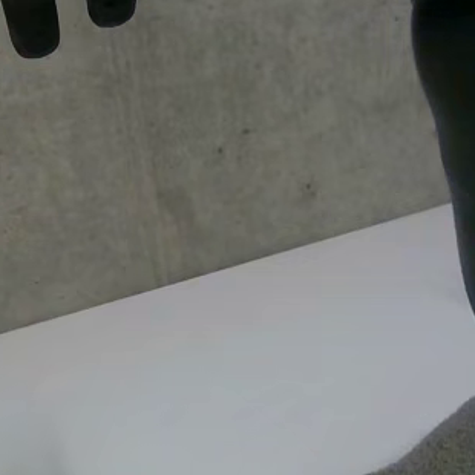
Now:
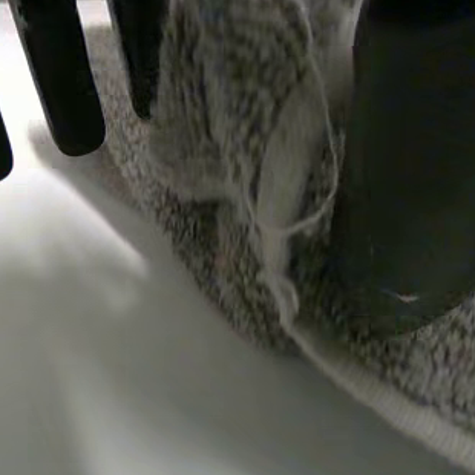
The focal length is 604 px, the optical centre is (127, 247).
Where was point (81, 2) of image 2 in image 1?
[243, 267]
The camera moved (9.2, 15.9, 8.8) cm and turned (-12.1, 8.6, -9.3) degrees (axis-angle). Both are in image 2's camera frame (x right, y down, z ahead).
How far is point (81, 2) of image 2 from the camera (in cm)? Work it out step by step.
Match in image 1: (243, 267)
Lens distortion: small
With the camera's turn undone = (243, 267) rotated by (12.1, -8.6, 9.3) degrees = (158, 151)
Shift in y = 151 − 2 = 149 px
Pixels from centre = 151 − 247 = -96 px
Depth = (focal length × move down − pixels from centre × move ahead) / shift = (604 × 15.9 − (-96) × 8.8) / 149 = (9603.6 − (-844.8)) / 149 = 10448.4 / 149 = 70.1 cm
